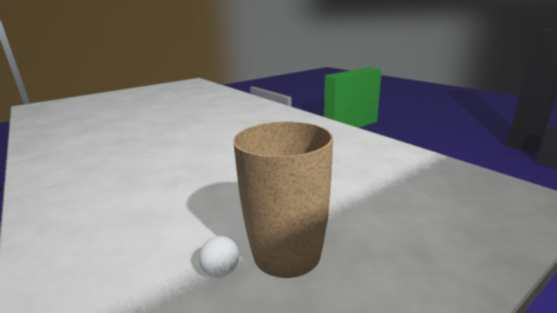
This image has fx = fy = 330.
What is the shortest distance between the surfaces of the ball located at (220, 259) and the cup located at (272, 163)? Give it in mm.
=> approx. 12 millimetres
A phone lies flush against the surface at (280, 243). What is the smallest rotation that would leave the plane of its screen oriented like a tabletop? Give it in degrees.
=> approx. 85°
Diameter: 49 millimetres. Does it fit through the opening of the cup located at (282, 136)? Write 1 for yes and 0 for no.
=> 1
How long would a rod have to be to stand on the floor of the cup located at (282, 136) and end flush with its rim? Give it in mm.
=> approx. 131 millimetres
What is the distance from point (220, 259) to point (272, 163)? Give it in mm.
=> approx. 114 millimetres
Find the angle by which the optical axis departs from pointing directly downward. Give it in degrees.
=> approx. 66°
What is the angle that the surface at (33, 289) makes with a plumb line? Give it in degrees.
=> approx. 90°
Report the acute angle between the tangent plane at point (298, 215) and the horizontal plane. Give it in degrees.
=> approx. 88°
